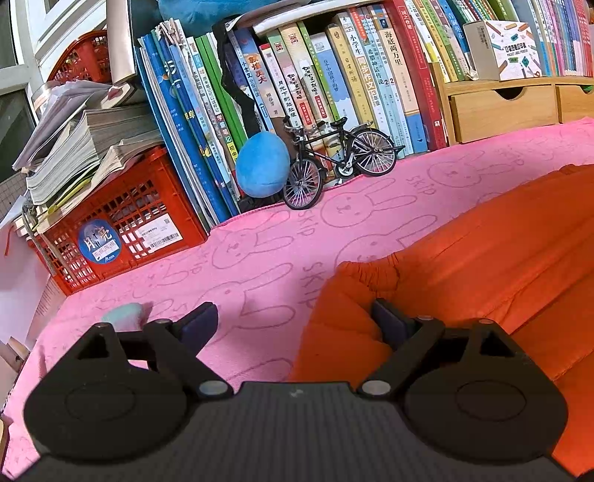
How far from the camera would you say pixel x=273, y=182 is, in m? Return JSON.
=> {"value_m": 0.302}
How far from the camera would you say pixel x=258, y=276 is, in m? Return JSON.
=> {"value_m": 0.240}
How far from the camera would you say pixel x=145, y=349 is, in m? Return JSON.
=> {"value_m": 0.078}
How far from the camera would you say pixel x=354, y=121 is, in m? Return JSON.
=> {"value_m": 0.347}
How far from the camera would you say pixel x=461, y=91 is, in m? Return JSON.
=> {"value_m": 0.279}
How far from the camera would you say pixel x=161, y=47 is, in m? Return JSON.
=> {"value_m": 0.241}
